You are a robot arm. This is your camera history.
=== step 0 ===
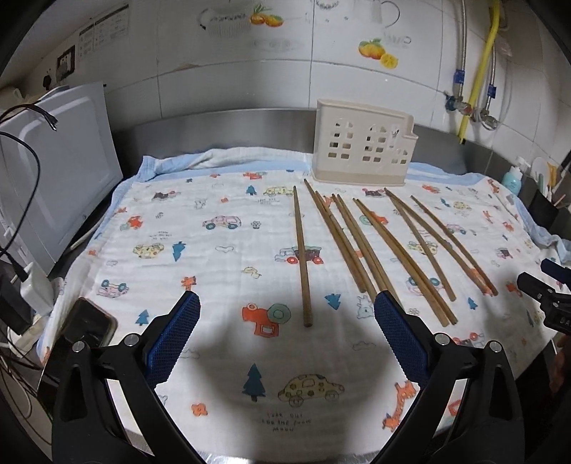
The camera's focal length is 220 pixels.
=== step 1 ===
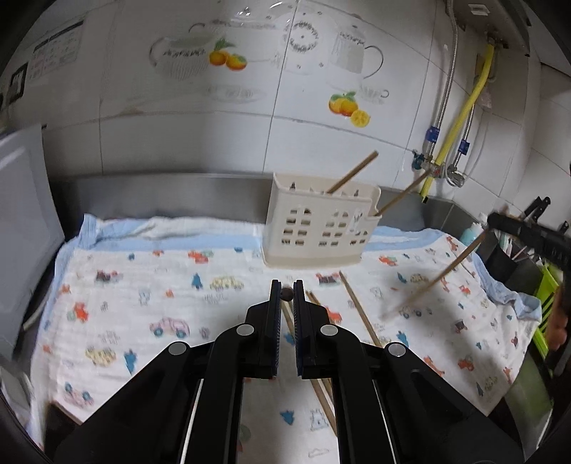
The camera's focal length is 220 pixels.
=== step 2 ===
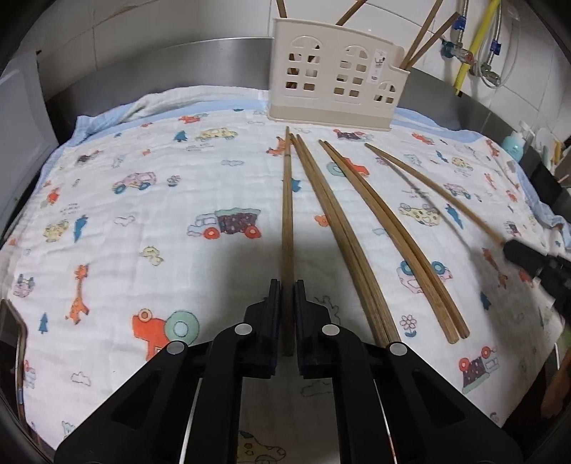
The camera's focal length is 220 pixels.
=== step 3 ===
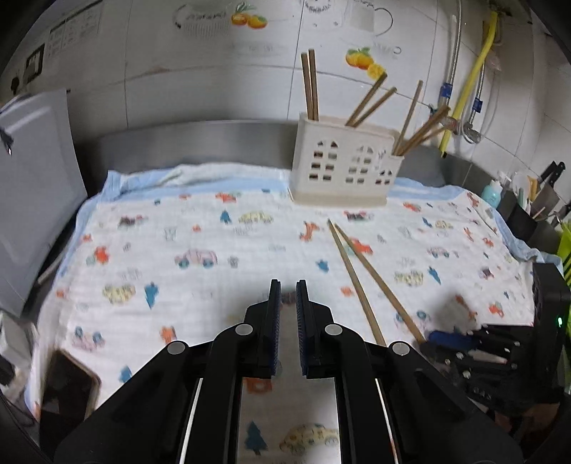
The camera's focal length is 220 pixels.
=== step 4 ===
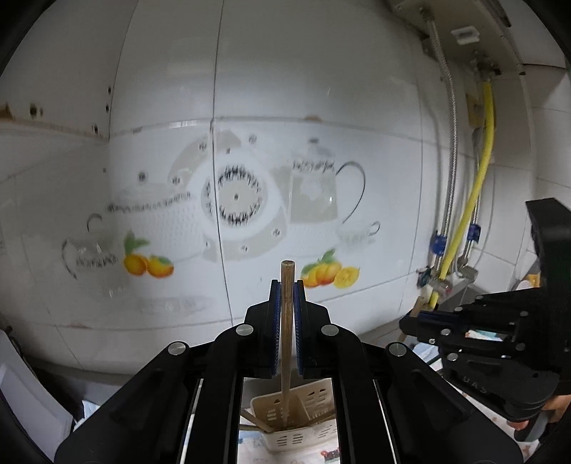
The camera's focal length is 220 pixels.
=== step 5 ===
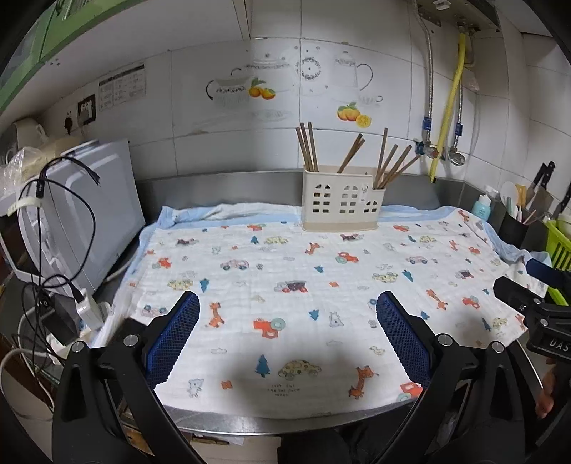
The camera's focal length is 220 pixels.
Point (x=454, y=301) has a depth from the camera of 30.9 centimetres.
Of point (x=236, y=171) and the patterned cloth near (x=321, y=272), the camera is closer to the patterned cloth near (x=321, y=272).
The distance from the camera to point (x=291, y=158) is 56.2 centimetres.
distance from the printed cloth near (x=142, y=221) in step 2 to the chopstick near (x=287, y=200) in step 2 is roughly 12.0 centimetres
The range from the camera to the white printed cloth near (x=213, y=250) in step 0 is 25.4 centimetres.
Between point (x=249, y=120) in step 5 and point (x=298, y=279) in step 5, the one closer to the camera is point (x=298, y=279) in step 5.
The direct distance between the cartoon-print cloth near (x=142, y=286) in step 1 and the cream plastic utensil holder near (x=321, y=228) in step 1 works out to 29.0 centimetres.
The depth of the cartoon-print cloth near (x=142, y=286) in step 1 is 27.1 centimetres.
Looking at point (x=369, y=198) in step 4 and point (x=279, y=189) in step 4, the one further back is point (x=369, y=198) in step 4.
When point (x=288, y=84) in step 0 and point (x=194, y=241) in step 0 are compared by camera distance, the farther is point (x=288, y=84) in step 0.
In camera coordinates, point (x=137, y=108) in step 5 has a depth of 42.2 centimetres.
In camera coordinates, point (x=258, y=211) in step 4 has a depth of 25.2 centimetres.
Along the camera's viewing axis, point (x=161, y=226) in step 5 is 51.3 centimetres out.
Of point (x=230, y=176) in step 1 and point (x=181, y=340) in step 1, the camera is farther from point (x=230, y=176) in step 1.
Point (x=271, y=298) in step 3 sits 10.4 centimetres from the camera.
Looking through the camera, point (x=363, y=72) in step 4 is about 24.4 centimetres away.
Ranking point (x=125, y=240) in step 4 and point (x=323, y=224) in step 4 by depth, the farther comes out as point (x=323, y=224) in step 4.
